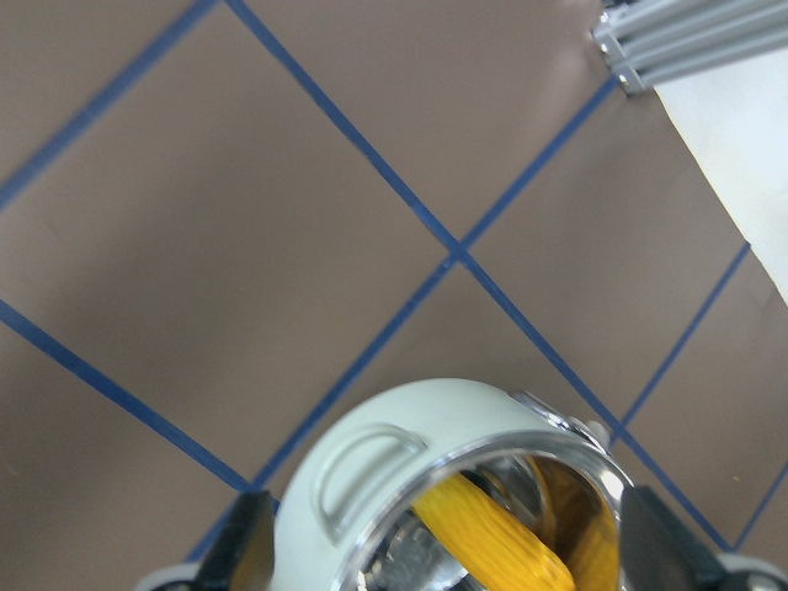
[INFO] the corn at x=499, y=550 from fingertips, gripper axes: right: 56 millimeters; down: 137 millimeters; forward: 211 millimeters
